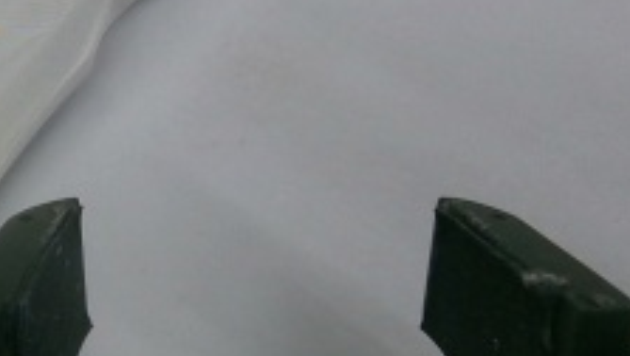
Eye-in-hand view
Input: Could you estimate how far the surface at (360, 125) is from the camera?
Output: 6.7 in
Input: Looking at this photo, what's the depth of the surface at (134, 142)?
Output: 6.6 in
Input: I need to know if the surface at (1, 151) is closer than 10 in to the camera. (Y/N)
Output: Y
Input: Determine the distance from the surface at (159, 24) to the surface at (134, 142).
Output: 1.7 in
